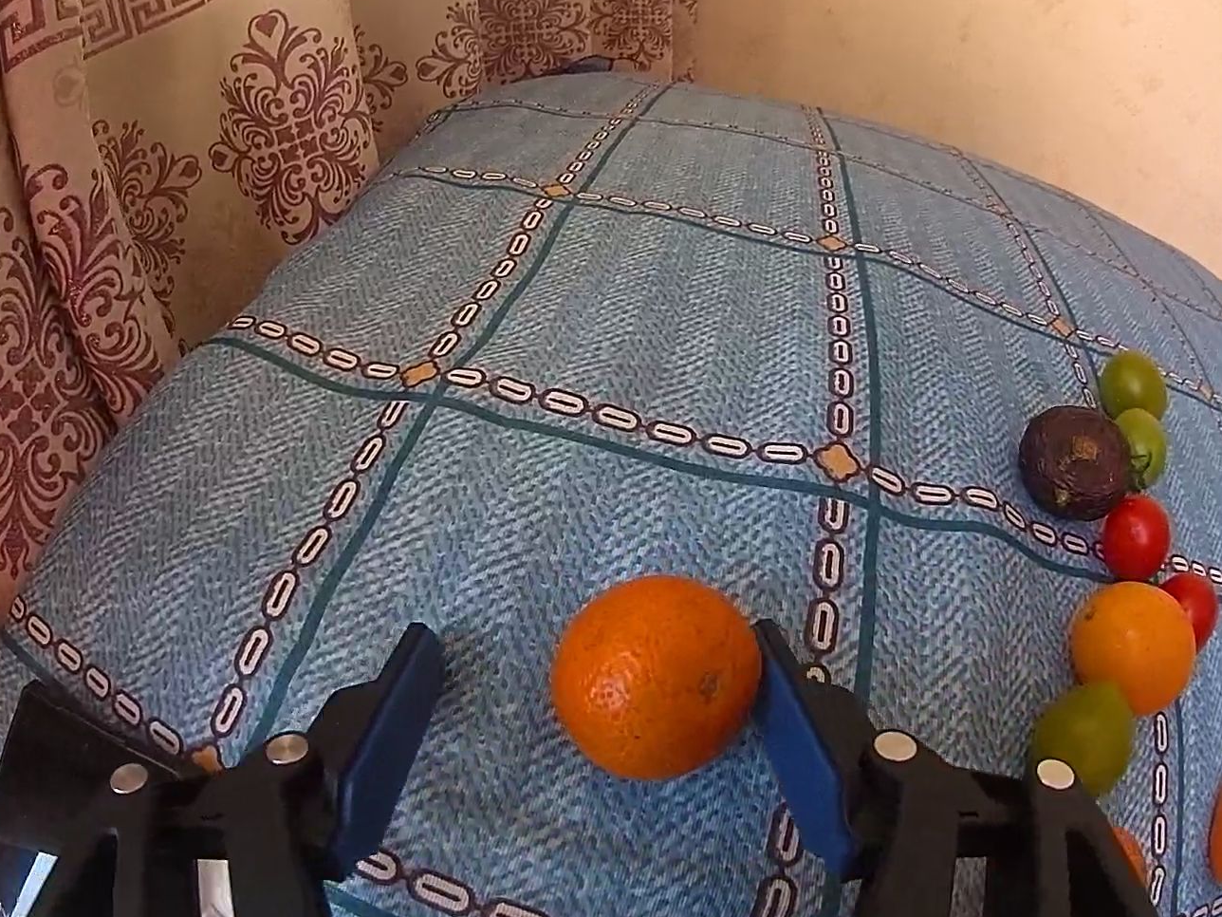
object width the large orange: 4 cm
